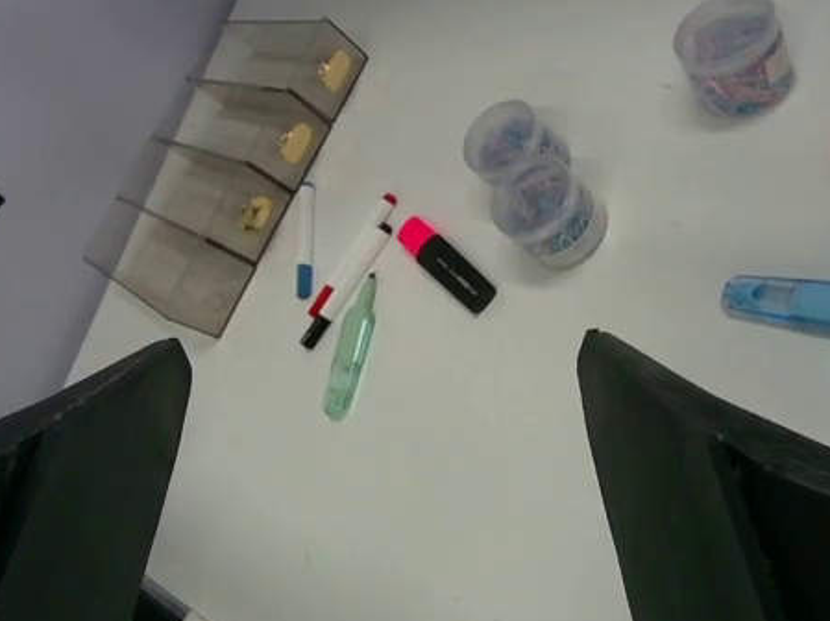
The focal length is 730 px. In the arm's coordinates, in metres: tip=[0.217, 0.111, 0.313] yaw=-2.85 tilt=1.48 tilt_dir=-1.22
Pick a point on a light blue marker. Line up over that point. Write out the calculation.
Light blue marker: pixel (817, 305)
Where the gripper would land: (774, 567)
Offset right in the picture ~ 0.057 m
Offset up in the picture ~ 0.114 m
Picture right, in the arm's axes = (cos(yaw), sin(yaw)) = (cos(-2.85), sin(-2.85)) = (-0.958, -0.287)
Picture up, in the arm's axes = (-sin(yaw), cos(yaw)) = (0.287, -0.958)
Move = offset right * picture right + offset up * picture up = 0.057 * (-0.958, -0.287) + 0.114 * (0.287, -0.958) = (-0.022, -0.126) m
New position = tip + move = (0.217, 0.111) + (-0.022, -0.126) = (0.195, -0.015) m
Length of the move = sqrt((-0.022)**2 + (-0.126)**2) = 0.128 m
Lined up to begin with (within 0.02 m)? 0.128 >= 0.02, so no
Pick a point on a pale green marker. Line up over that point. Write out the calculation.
Pale green marker: pixel (357, 328)
Where the gripper would land: (774, 567)
Offset right in the picture ~ -0.250 m
Offset up in the picture ~ 0.203 m
Picture right, in the arm's axes = (cos(yaw), sin(yaw)) = (cos(-2.85), sin(-2.85)) = (-0.958, -0.287)
Picture up, in the arm's axes = (-sin(yaw), cos(yaw)) = (0.287, -0.958)
Move = offset right * picture right + offset up * picture up = -0.250 * (-0.958, -0.287) + 0.203 * (0.287, -0.958) = (0.298, -0.123) m
New position = tip + move = (0.217, 0.111) + (0.298, -0.123) = (0.515, -0.012) m
Length of the move = sqrt(0.298**2 + (-0.123)**2) = 0.322 m
Lined up to begin with (within 0.02 m)? 0.322 >= 0.02, so no
